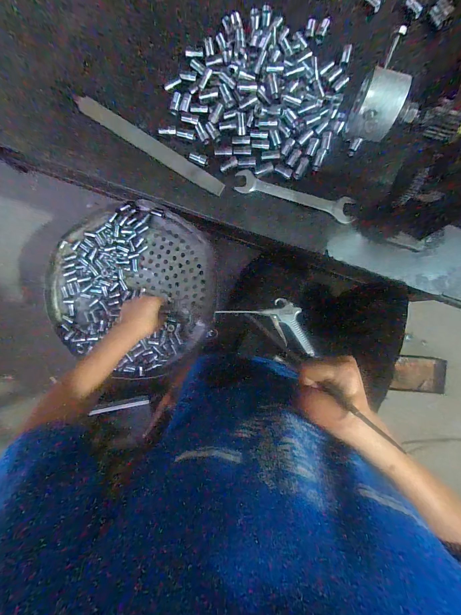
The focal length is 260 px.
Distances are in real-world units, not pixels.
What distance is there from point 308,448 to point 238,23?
1.850 feet

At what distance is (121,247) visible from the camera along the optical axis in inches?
23.43

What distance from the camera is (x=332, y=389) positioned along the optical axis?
9.74 inches

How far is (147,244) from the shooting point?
60.7 centimetres

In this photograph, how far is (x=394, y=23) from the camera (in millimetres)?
390

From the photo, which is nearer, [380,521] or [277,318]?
[380,521]

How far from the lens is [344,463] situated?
0.842 feet

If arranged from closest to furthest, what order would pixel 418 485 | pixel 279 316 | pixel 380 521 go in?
pixel 380 521 → pixel 418 485 → pixel 279 316

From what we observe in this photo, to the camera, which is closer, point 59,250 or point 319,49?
point 319,49

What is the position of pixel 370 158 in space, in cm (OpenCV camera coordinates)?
(19.9, -21.1, 36.8)

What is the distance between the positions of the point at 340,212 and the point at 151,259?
1.380ft

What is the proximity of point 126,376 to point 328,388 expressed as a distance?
1.518ft

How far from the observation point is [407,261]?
14.96 inches

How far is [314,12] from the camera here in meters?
0.379

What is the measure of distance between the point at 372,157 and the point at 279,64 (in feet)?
0.600

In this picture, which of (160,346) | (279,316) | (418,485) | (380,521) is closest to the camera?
(380,521)

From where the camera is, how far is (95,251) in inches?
23.39

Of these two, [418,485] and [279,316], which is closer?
[418,485]

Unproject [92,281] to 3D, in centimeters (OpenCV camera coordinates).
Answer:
(-31.7, -5.9, 59.7)

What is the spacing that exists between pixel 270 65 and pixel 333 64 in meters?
0.098

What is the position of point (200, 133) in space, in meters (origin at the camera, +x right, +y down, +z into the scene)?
(-0.044, -0.255, 0.381)

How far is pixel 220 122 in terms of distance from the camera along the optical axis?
0.378 m

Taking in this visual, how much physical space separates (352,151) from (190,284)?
389mm
